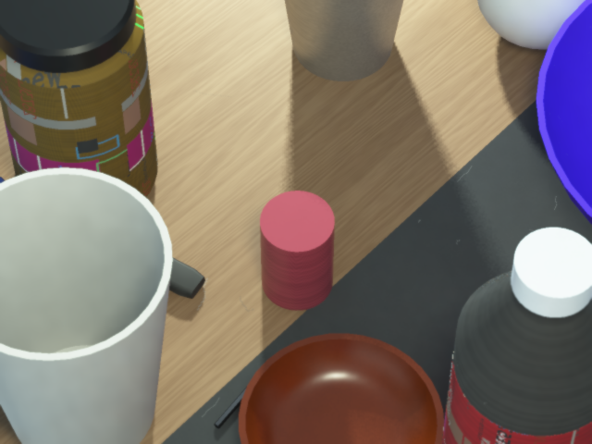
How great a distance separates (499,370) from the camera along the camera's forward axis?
0.71 meters

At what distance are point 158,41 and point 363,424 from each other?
24.3 cm

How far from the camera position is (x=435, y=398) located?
83.0 centimetres

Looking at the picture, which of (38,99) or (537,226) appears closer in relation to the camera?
(38,99)

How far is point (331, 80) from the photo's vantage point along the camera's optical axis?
37.61 inches

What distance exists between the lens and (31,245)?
807 millimetres

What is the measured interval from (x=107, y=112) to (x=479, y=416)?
0.22 meters

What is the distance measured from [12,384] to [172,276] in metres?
0.14

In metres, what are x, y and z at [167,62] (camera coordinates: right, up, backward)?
(-0.064, 0.080, -0.962)

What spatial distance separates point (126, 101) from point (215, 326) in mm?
112

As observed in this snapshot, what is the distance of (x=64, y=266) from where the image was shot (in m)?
0.82

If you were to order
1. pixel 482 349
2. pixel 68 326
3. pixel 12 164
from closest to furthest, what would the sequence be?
pixel 482 349 < pixel 68 326 < pixel 12 164

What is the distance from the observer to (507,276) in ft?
2.35

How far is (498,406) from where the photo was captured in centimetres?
71.6

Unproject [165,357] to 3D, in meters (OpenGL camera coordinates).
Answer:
(-0.059, -0.061, -0.864)

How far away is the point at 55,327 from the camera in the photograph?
2.789 ft

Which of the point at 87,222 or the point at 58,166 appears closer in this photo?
the point at 87,222

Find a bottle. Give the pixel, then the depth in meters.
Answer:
[526, 350], 0.700 meters
